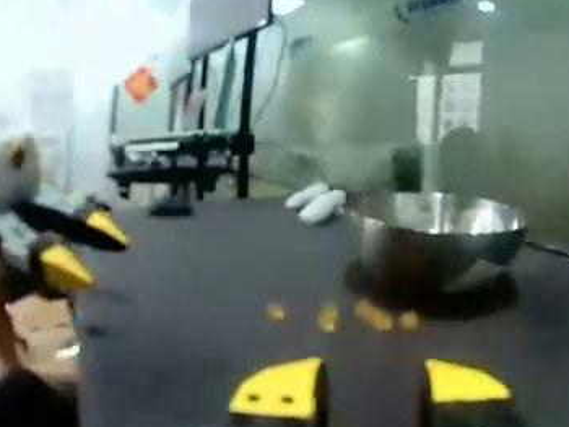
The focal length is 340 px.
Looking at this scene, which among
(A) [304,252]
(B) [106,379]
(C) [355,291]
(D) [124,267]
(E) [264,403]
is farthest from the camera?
(A) [304,252]

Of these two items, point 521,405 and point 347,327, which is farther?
point 347,327

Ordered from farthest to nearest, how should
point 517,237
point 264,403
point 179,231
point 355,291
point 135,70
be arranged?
point 135,70 → point 179,231 → point 355,291 → point 517,237 → point 264,403

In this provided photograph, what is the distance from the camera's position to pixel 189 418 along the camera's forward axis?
0.586 ft

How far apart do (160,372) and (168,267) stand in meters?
0.213

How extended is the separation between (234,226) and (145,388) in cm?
42.6

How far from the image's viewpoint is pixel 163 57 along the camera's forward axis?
352.6 centimetres

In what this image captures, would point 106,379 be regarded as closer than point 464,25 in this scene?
Yes

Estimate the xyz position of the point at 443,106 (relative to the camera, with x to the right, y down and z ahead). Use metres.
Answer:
(0.351, -0.248, 0.690)

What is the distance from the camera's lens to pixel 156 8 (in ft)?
10.752

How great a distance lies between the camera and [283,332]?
0.279 m

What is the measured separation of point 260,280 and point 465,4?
71.1cm

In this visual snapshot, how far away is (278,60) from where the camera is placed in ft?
4.415

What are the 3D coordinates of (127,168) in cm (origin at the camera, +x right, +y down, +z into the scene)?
(-89.1, -23.9, 176.0)

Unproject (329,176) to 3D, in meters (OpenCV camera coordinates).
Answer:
(0.145, -0.123, 1.110)

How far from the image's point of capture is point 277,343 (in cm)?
26.2

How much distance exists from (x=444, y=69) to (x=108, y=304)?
30.41 inches

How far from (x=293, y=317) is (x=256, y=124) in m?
1.388

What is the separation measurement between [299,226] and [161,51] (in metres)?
3.748

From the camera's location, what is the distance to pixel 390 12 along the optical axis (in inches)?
30.76

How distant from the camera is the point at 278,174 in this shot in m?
1.421

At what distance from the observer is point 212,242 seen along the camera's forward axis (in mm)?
519

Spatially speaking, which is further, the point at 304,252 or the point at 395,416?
the point at 304,252
